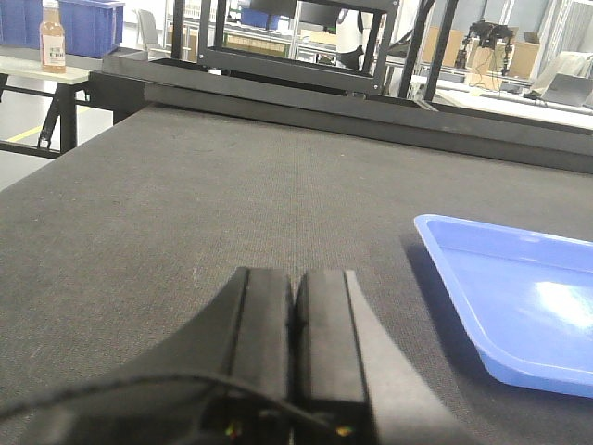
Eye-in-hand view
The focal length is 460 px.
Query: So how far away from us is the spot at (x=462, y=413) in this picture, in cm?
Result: 30.2
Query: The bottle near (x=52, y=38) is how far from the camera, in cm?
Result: 116.0
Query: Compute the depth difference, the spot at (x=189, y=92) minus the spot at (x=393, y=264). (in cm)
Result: 48.3
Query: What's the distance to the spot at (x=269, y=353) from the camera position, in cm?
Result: 7.9
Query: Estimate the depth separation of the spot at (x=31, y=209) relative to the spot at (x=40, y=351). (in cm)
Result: 18.0
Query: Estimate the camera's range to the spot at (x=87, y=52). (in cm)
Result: 143.4
